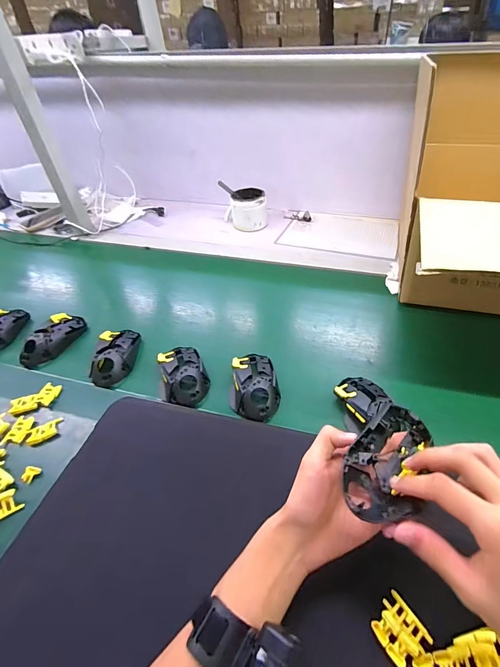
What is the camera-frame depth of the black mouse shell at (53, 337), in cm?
62.7
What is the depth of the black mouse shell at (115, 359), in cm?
58.7
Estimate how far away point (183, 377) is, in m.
0.527
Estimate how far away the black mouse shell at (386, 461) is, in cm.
33.3
